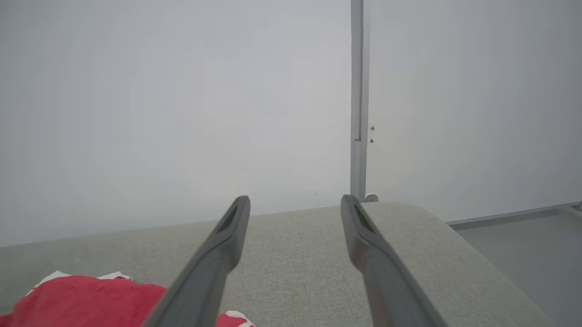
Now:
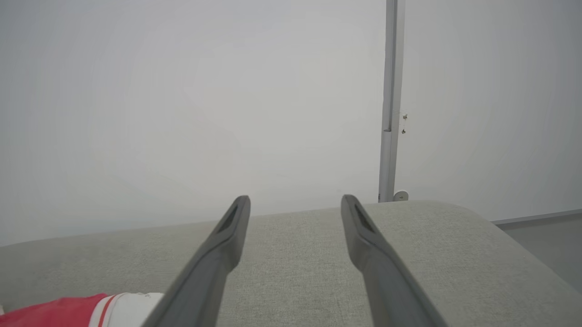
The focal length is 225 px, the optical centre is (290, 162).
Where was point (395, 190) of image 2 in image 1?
[366, 194]
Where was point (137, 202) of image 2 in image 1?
[124, 206]
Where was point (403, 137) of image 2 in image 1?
[371, 146]
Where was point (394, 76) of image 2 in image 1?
[361, 92]
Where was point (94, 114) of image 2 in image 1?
[86, 123]
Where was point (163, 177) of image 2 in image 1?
[151, 182]
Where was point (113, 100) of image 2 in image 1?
[104, 110]
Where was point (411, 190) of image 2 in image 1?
[379, 193]
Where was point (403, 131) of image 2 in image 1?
[371, 141]
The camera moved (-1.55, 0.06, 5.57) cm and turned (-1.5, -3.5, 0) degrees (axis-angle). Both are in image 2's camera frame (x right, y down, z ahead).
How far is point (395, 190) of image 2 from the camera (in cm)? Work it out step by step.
In image 1: (366, 194)
Lens distortion: small
Without the rotation = (366, 194) rotated by (1.5, 3.5, 0) degrees = (381, 189)
Parallax in x = 381 - 395 = -14 px
Pixels from centre = 381 - 290 = 91 px
Depth = (focal length * move right - pixels from centre * move ahead) / parallax = (225 * (-1.55) - 91 * 5.57) / (-14) = (-348.75 - 506.87) / (-14) = -855.62 / (-14) = 61.1 cm
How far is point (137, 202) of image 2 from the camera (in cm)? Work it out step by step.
In image 1: (124, 206)
Lens distortion: small
Without the rotation = (124, 206) rotated by (1.5, 3.5, 0) degrees = (145, 198)
Parallax in x = 145 - 137 = 8 px, too small to triangulate
Depth by eye ~ 55.6 cm
